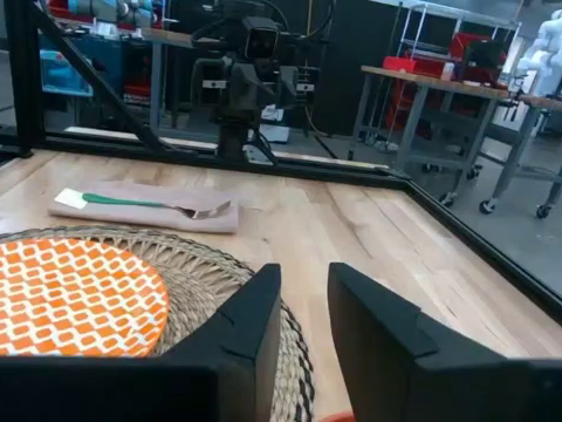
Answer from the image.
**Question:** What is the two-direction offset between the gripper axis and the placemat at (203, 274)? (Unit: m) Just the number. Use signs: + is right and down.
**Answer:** -0.078, 0.146

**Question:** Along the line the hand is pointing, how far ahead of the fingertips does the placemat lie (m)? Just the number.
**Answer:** 0.257

